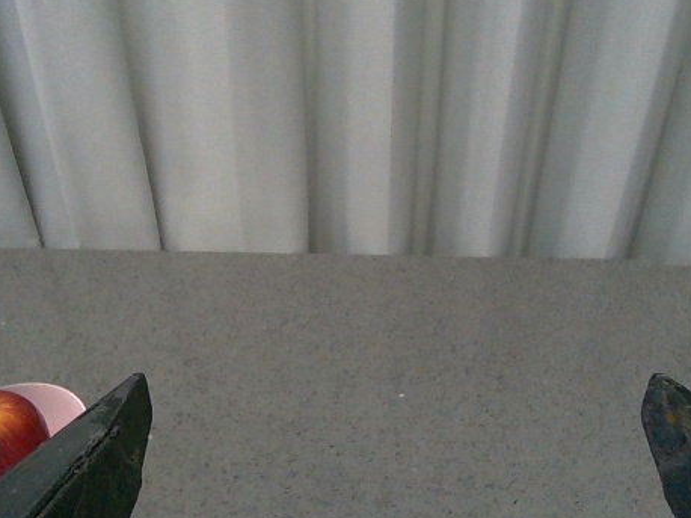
(1) Would a 9 cm advance of the TCP along its approach vector fall short of the apple?
Solution: Yes
(2) How far must the end effector travel sideways and vertically to aim directly at the apple, in centimeters?
Solution: Left: 22 cm, down: 21 cm
(3) Does the end effector need a leftward or rightward shift to align with the bowl at x=55, y=400?
Solution: Left
